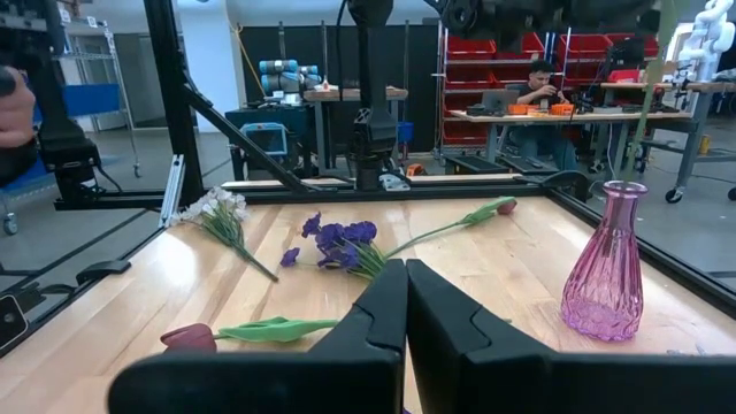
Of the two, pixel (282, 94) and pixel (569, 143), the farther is pixel (569, 143).
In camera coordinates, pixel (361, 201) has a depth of 2.5 ft.
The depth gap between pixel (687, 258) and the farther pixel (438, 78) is 7.7 ft.
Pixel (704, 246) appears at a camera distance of 7.7 ft.
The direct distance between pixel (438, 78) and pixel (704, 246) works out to 10.4 ft.
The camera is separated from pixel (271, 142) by 9.0 ft.
